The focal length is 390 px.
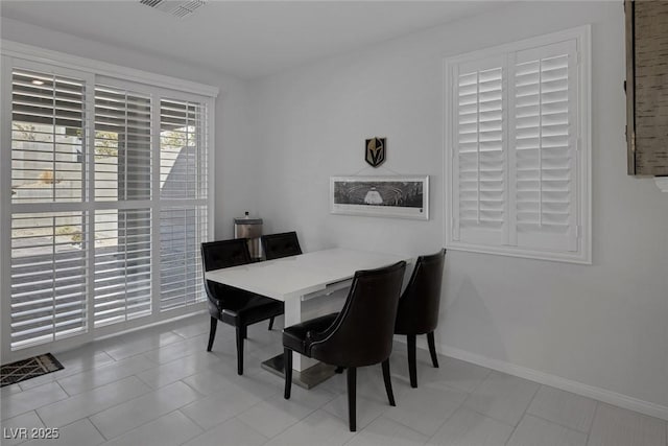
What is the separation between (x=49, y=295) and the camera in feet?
10.8

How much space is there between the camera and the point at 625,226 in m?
2.48

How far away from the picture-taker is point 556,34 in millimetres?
2658

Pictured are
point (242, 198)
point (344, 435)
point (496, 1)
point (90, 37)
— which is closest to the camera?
point (344, 435)

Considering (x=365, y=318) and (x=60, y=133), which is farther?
(x=60, y=133)

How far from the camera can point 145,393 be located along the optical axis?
2.67m

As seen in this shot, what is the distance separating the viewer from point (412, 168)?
343cm

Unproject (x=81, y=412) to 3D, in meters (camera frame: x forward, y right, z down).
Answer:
(2.44, -1.58, 1.18)

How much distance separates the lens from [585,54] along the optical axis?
256 centimetres

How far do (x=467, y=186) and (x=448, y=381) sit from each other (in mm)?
1488

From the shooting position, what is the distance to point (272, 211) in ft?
15.4

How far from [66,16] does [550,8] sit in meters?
3.62

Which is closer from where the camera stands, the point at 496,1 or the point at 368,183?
the point at 496,1

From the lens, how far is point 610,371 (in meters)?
2.56

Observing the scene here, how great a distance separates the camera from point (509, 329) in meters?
2.96

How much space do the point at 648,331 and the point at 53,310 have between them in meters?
4.44

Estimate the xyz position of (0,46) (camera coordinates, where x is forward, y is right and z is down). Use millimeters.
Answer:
(2988, -2554, -1351)

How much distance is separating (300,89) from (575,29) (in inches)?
105

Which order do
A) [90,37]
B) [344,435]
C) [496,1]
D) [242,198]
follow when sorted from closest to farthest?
[344,435] → [496,1] → [90,37] → [242,198]

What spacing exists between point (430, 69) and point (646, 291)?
2236 millimetres

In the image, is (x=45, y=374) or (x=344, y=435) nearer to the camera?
(x=344, y=435)

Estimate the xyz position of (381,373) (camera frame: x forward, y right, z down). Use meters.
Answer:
(3.00, 0.36, 1.15)

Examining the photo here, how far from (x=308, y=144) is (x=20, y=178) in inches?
101
